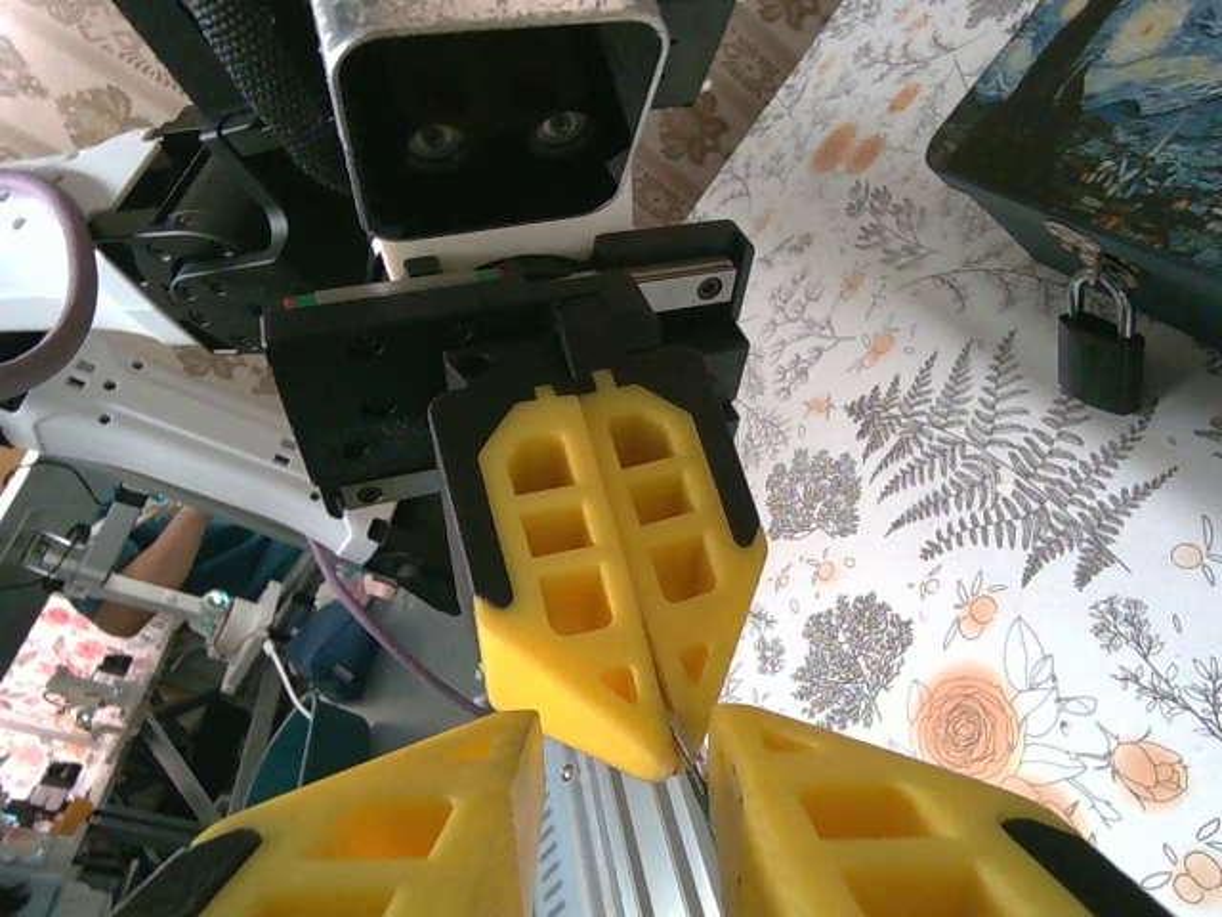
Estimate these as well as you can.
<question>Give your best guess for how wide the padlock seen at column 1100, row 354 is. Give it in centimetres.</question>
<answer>The padlock seen at column 1100, row 354: about 2.8 centimetres.</answer>
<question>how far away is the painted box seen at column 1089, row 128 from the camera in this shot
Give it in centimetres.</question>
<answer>Maybe 23.2 centimetres.</answer>
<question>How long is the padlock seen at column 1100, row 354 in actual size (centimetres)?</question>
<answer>Maybe 4.8 centimetres.</answer>
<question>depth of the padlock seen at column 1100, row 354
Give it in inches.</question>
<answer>The padlock seen at column 1100, row 354 sits about 9.9 inches away.</answer>
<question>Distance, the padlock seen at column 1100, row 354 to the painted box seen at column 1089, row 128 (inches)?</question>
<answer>About 2.9 inches.</answer>
